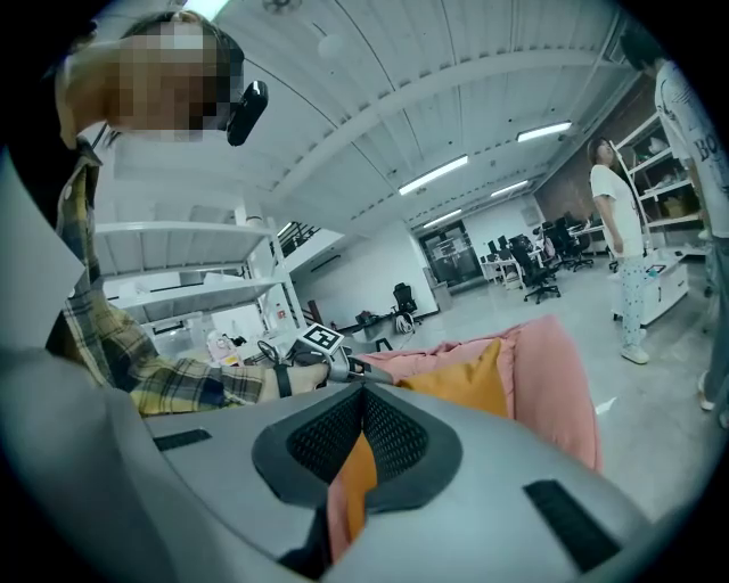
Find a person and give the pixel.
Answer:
(621, 251)

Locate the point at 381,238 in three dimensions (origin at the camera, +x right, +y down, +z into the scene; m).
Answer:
(0.466, -1.603, 4.623)

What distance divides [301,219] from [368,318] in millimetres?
3174

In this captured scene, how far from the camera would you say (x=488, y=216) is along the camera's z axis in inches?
169.06

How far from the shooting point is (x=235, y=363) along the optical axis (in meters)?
0.78

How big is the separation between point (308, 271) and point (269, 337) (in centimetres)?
448.2

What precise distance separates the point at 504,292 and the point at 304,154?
4.67 metres

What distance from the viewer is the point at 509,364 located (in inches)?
12.58

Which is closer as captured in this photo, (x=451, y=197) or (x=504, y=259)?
(x=504, y=259)

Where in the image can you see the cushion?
[463,383]

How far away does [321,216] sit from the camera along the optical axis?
9.781 feet

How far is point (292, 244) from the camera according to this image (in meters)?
4.63

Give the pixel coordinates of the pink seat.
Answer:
(557,375)

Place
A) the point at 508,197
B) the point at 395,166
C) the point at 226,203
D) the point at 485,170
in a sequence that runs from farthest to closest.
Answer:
the point at 508,197
the point at 485,170
the point at 395,166
the point at 226,203

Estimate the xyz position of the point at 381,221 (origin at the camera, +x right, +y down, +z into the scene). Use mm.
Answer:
(448, -1997, 4363)

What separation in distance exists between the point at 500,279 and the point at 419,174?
4.00 m

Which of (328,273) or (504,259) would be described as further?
(328,273)

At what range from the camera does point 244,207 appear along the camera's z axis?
157.3cm

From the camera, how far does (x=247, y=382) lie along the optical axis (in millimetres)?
210

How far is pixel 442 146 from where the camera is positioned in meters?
2.10
